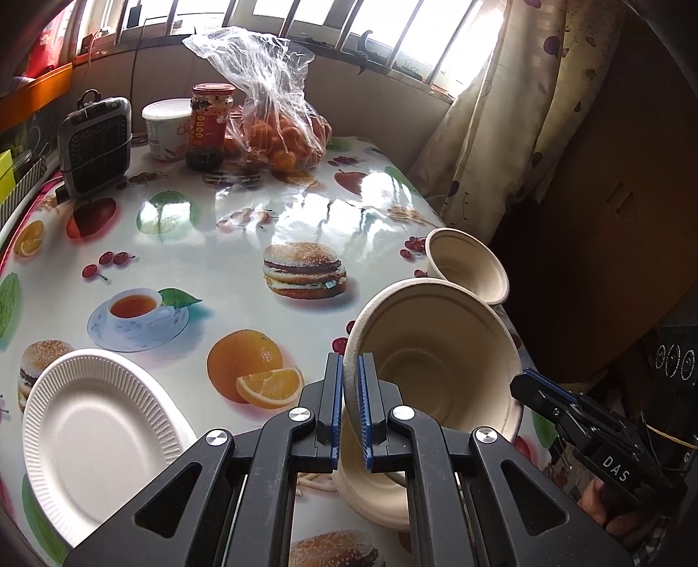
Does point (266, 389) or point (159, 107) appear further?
point (159, 107)

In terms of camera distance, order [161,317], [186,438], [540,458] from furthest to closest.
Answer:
[540,458]
[161,317]
[186,438]

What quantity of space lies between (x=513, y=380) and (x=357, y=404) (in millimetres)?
109

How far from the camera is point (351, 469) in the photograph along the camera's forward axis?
5.59 inches

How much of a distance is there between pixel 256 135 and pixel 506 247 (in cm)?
96.0

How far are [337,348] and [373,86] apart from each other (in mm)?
653

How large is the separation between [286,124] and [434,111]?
0.514 metres

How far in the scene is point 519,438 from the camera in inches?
9.40

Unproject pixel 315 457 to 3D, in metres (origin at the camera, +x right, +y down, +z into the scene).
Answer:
(-0.009, 0.048, 0.067)

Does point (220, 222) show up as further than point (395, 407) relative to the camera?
Yes

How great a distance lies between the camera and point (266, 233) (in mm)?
306

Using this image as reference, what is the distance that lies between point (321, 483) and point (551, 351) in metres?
0.988

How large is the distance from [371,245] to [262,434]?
1.034 feet

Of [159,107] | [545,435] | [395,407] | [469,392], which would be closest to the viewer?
[395,407]

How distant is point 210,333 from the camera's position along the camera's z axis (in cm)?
21.0

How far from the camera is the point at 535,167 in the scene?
694mm

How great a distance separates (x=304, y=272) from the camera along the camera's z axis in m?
0.290

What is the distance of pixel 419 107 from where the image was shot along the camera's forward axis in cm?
61.2

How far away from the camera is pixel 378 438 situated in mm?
74

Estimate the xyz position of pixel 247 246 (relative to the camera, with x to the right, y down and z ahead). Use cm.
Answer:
(-11.2, -5.2, 28.4)

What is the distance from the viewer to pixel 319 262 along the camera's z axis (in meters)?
0.306

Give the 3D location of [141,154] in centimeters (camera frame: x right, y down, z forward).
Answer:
(-37.0, -24.9, 32.6)

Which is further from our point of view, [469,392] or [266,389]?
[266,389]
